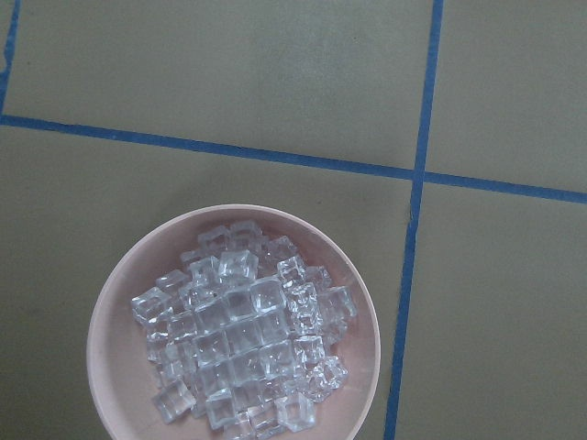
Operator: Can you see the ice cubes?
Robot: Yes.
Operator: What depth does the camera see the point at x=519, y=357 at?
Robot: 394 mm, roughly.
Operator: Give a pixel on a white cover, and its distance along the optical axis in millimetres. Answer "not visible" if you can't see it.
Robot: not visible
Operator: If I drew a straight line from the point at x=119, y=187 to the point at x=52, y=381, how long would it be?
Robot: About 186 mm apart.
